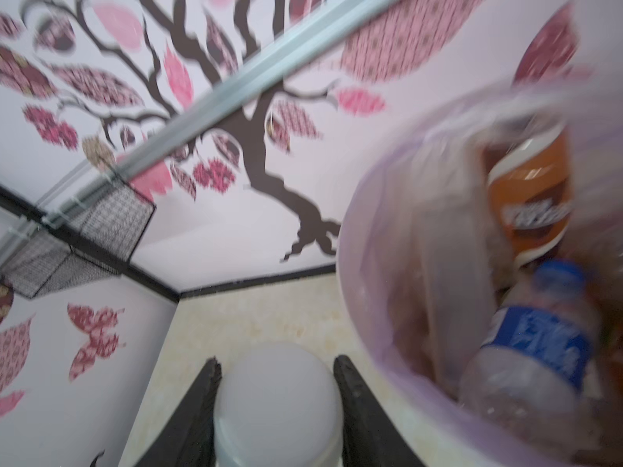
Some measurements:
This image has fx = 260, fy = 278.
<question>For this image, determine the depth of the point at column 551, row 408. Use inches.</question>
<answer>Roughly 7.4 inches.</answer>
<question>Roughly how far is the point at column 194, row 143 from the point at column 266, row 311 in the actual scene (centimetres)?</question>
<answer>I get 39.7 centimetres.</answer>
